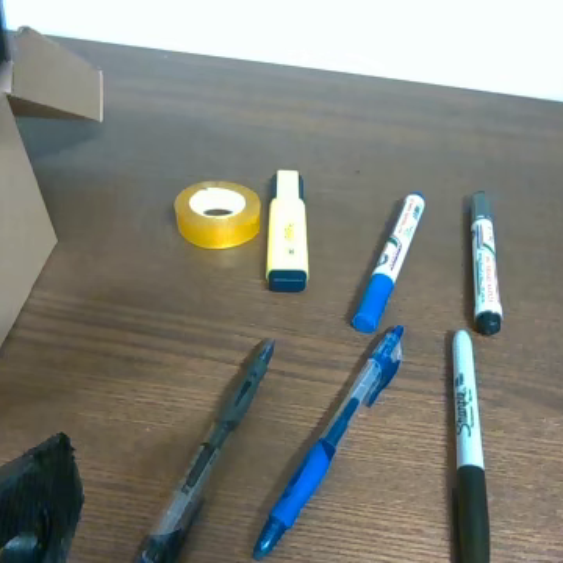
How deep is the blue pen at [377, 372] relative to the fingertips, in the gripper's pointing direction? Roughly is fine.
15cm

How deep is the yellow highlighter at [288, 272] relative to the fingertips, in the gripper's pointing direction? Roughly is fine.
21cm

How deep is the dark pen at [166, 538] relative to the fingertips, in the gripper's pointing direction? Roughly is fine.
7cm

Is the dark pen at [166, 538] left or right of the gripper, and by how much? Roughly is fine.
7cm to the left

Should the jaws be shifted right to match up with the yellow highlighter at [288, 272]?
No

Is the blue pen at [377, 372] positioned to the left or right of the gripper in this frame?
Right

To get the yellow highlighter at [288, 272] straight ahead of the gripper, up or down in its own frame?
Down

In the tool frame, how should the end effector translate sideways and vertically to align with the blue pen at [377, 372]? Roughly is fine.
2cm to the right, 9cm down

